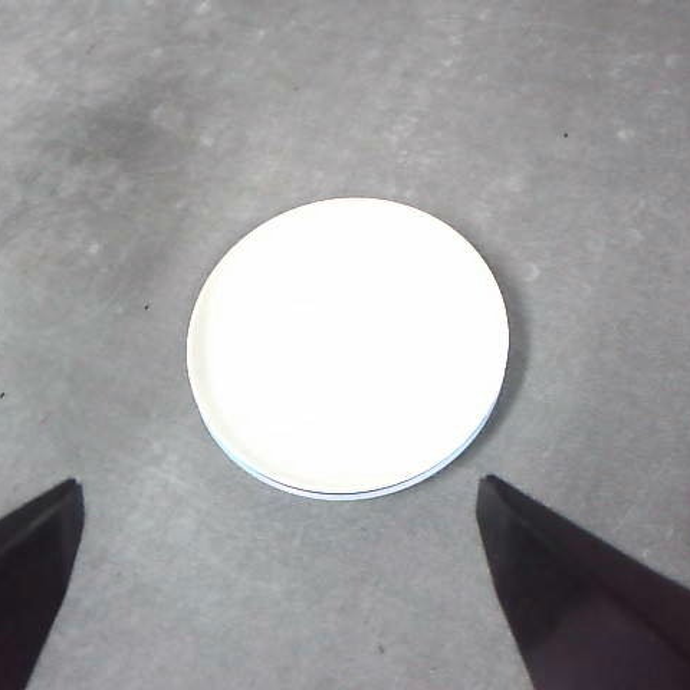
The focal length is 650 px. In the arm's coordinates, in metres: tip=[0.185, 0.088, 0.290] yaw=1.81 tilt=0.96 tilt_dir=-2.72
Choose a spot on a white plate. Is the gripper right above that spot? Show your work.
White plate: pixel (348, 347)
Going straight down, the gripper lands at: (401, 663)
Offset right in the image ≈ -0.016 m
Offset up in the image ≈ 0.189 m
Image right, in the arm's axes = (cos(yaw), sin(yaw)) = (cos(1.81), sin(1.81)) = (-0.237, 0.972)
Image up, in the arm's axes = (-sin(yaw), cos(yaw)) = (-0.972, -0.237)
Move = offset right × image right + offset up × image up = -0.016 × (-0.237, 0.972) + 0.189 × (-0.972, -0.237) = (-0.180, -0.060) m
Target = tip + move = (0.185, 0.088) + (-0.180, -0.060) = (0.005, 0.028) m
Length of the move = √((-0.180)² + (-0.060)²) = 0.190 m
Lined up (within 0.02 m)? 0.190 ≥ 0.02, so no
